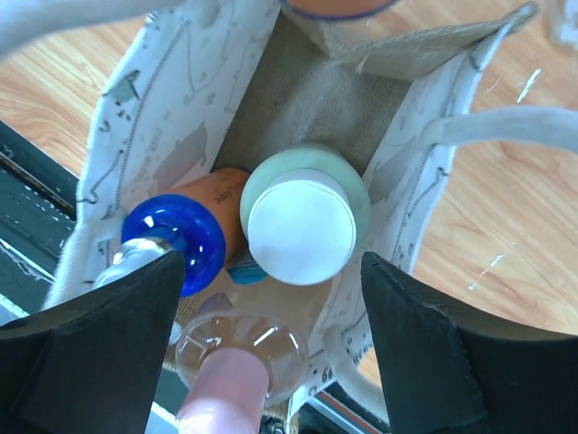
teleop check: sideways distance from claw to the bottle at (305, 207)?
right by 0.014 m
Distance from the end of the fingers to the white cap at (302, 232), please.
0.018 m
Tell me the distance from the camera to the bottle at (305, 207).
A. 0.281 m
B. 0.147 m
B.
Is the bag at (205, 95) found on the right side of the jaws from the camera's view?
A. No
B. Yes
A.
